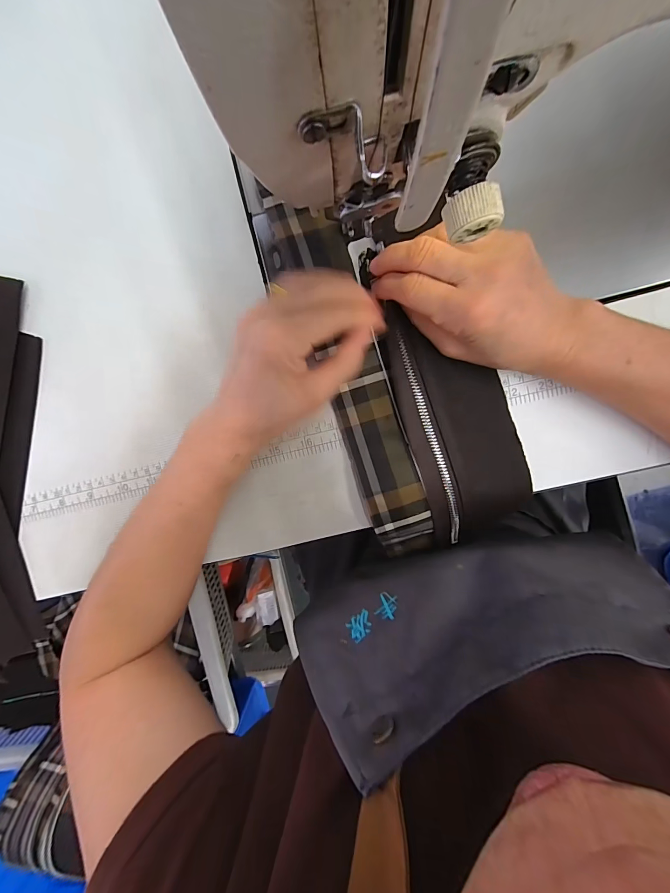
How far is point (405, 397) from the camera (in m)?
0.243
